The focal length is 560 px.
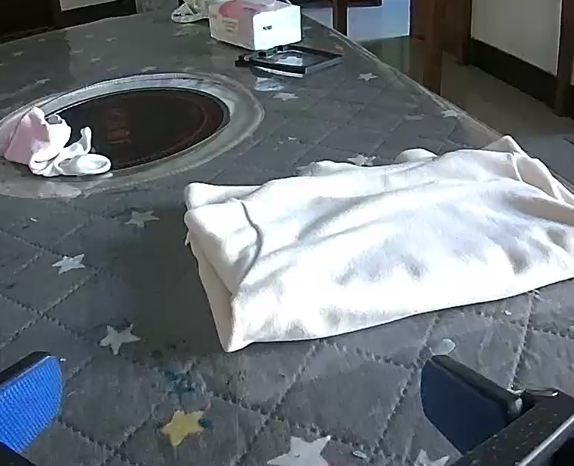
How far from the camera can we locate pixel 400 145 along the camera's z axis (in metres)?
0.501

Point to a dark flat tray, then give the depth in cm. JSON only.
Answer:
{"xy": [291, 60], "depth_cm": 70.7}

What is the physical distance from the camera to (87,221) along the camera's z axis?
416 millimetres

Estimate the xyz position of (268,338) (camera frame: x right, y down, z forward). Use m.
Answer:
(-0.009, 0.055, 0.287)

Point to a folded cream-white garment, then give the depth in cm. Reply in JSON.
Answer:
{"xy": [397, 243], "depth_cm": 33.6}

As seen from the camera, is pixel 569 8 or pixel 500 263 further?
pixel 569 8

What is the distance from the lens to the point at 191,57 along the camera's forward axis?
75.6 centimetres

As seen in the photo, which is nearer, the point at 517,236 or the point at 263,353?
the point at 263,353

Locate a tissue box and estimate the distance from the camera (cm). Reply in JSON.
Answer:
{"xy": [253, 16], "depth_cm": 72.7}

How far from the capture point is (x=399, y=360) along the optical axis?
28.9 centimetres

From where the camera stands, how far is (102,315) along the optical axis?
1.064ft

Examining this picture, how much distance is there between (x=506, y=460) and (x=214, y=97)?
1.961ft

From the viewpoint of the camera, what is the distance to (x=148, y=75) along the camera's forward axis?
0.713 meters

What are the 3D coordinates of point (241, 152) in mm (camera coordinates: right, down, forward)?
(-40, -72, 502)

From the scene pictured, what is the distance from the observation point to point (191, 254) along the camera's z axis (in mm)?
374

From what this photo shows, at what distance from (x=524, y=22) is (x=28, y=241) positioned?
249.6cm

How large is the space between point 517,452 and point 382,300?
221mm

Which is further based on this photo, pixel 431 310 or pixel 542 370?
pixel 431 310

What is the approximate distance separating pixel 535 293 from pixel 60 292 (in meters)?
0.302

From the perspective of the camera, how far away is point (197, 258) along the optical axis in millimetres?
351

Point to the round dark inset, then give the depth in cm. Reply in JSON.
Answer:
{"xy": [155, 125], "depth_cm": 57.8}
